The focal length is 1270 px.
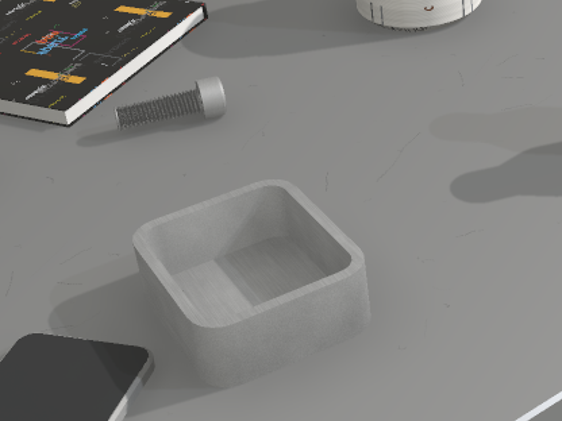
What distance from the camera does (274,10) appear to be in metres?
0.926

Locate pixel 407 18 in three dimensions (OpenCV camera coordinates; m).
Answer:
(0.086, -0.131, 0.858)

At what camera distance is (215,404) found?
58.0 cm

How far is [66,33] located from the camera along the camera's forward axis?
90.5 centimetres

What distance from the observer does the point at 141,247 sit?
629mm

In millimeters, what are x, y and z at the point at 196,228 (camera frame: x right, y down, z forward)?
(-43, 9, 655)

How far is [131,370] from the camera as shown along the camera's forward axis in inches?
23.41

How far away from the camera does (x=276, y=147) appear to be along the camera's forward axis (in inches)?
30.01

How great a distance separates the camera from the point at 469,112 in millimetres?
768

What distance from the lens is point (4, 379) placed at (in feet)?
1.972

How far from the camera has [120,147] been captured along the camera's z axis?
786 millimetres

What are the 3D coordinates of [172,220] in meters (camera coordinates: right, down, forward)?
(-0.055, 0.005, 0.646)
